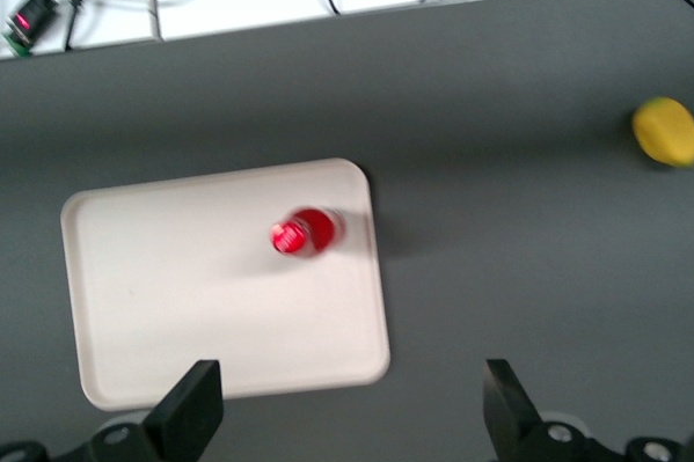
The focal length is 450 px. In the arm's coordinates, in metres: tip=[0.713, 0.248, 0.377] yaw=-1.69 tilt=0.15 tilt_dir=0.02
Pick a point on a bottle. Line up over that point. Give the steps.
Bottle: pixel (309, 231)
Spot straight below the gripper: (377, 264)
Gap right in the picture ~ -0.054 m
Gap up in the picture ~ 0.045 m
Picture right, in the arm's axes = (cos(yaw), sin(yaw)) = (cos(-1.69), sin(-1.69)) = (-0.119, -0.993)
Picture up, in the arm's axes = (-sin(yaw), cos(yaw)) = (0.993, -0.119)
Move = gap right * picture right + gap up * picture up = -0.054 * (-0.119, -0.993) + 0.045 * (0.993, -0.119) = (0.051, 0.048) m
New position = tip + move = (0.713, 0.248) + (0.051, 0.048) = (0.764, 0.296) m
Distance to move = sqrt(0.051**2 + 0.048**2) = 0.070 m
Lined up already (within 0.02 m)? 0.070 >= 0.02, so no
